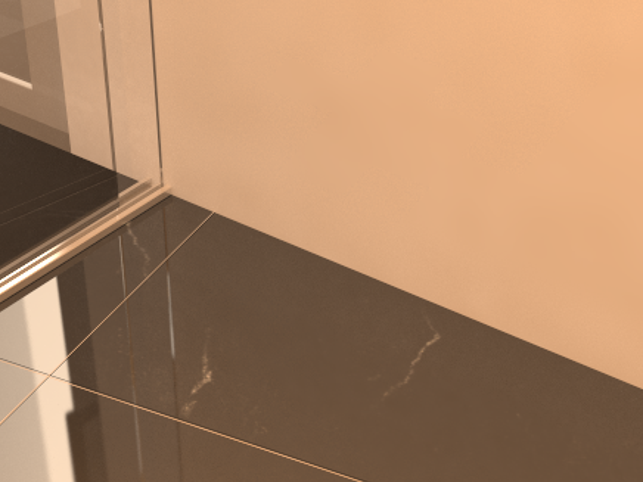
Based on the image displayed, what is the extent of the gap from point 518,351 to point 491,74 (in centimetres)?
50

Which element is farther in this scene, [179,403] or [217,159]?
[217,159]

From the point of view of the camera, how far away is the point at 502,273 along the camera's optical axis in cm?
229

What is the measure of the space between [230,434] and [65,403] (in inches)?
11.4

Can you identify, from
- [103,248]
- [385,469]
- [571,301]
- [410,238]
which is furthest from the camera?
[103,248]

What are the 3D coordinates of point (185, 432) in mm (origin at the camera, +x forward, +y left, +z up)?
(2111, 222, -311)

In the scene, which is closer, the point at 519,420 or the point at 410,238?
the point at 519,420

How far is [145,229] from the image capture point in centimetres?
262

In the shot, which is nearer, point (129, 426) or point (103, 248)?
point (129, 426)

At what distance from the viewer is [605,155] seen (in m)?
2.06

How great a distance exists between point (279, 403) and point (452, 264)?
16.5 inches

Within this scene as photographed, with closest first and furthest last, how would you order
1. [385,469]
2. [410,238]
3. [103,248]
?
[385,469]
[410,238]
[103,248]

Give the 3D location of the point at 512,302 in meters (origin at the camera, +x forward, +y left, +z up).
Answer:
(2.31, -0.34, -0.11)

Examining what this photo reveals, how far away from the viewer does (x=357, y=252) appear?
2479 millimetres

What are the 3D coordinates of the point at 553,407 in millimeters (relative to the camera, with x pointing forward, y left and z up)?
(2178, -386, -278)

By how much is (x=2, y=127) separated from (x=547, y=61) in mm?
939

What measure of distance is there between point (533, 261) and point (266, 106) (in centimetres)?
58

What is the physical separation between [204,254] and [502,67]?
0.74 m

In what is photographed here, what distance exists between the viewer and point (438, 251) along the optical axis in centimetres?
236

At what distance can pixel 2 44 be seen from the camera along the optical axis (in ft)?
7.26

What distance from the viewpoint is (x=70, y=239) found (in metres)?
2.53

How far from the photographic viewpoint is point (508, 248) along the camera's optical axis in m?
2.26

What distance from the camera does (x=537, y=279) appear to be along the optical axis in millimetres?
2250
